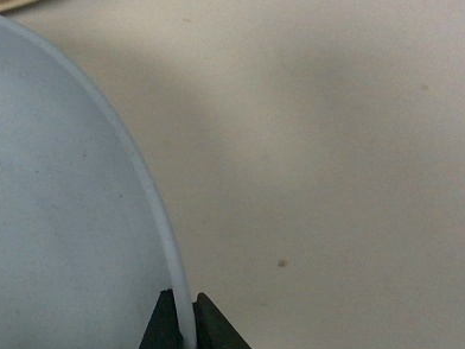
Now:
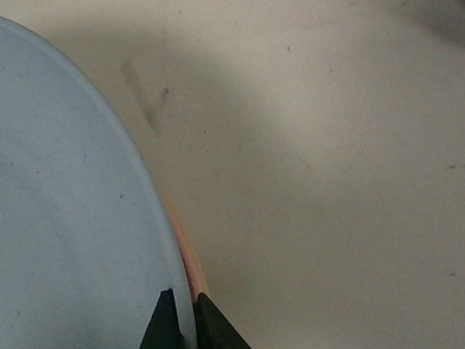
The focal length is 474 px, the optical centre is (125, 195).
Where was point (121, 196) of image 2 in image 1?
moved
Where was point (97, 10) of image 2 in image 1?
out of view
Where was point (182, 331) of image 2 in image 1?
on the gripper
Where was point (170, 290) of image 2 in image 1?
on the gripper
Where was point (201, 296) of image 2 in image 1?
on the gripper
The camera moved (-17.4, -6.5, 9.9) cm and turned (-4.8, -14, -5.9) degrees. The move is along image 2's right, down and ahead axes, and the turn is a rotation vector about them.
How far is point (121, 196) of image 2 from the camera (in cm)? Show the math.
Match in image 1: it moved, so can't triangulate
Depth by eye ≈ 12.2 cm
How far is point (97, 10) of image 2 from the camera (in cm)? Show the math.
Match in image 1: out of view, so can't triangulate
Depth by eye ≈ 23.5 cm
